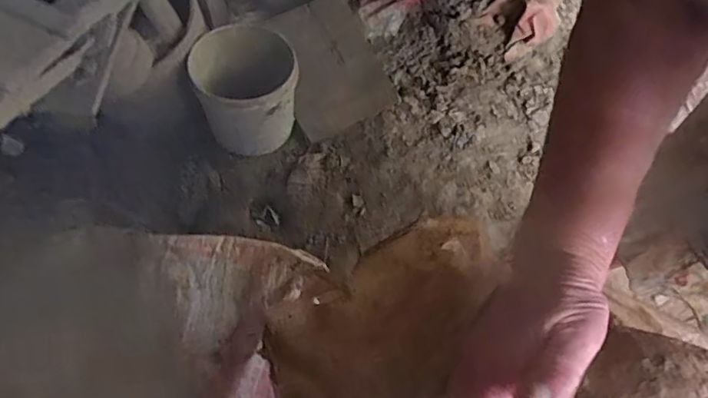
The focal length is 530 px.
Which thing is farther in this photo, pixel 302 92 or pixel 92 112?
pixel 302 92

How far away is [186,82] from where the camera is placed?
97.5 centimetres

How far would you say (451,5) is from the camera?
1.164 metres

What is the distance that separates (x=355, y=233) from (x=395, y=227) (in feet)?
0.246

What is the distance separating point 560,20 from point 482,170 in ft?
1.386

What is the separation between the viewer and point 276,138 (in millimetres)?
1076

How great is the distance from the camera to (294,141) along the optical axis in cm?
110.1

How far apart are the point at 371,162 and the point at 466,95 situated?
26.2cm

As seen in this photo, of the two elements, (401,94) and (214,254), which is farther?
(401,94)

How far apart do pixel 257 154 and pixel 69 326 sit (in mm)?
460

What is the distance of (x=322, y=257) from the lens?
3.302 ft

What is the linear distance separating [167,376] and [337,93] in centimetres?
65.9

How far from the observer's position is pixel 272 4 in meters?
1.370

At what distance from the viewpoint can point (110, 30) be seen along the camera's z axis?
0.831 meters

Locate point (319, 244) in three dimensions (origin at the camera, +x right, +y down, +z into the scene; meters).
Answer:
(-0.065, 0.087, 1.013)

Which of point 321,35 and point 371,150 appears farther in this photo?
point 321,35

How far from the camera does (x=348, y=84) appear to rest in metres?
1.176

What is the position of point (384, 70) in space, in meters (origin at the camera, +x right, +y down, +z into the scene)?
(0.069, -0.293, 1.204)

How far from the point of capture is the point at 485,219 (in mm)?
1001

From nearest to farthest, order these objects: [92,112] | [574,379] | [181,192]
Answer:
[574,379] → [92,112] → [181,192]

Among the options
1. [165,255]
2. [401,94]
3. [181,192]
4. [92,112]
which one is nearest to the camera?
[92,112]

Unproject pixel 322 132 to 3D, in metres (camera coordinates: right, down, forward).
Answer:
(-0.067, -0.140, 1.112)

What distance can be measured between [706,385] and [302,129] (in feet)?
3.022
